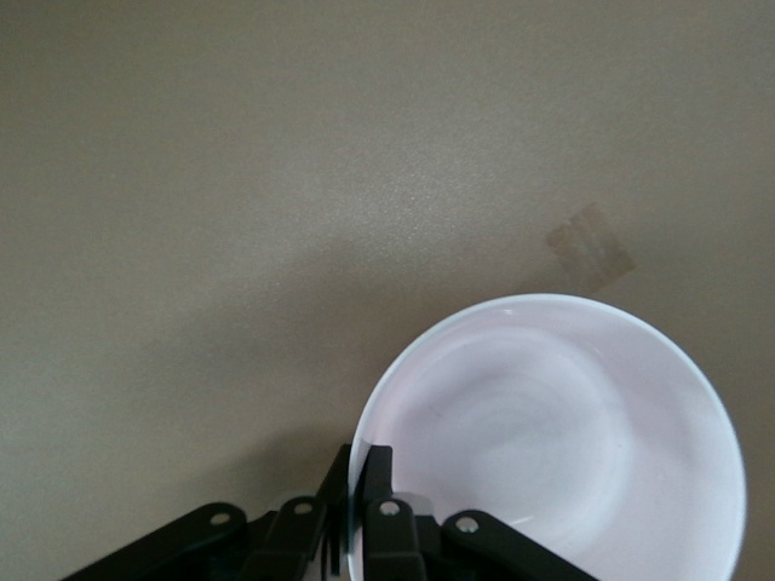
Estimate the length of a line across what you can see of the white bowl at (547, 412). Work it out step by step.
Real span ~ 10.9 cm
Opposite edges: (390, 367), (744, 492)
Span in pixels = sqrt((744 - 390)**2 + (492 - 367)**2) = 375 px
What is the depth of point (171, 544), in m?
0.102
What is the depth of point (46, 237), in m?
0.166
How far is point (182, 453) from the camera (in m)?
0.171
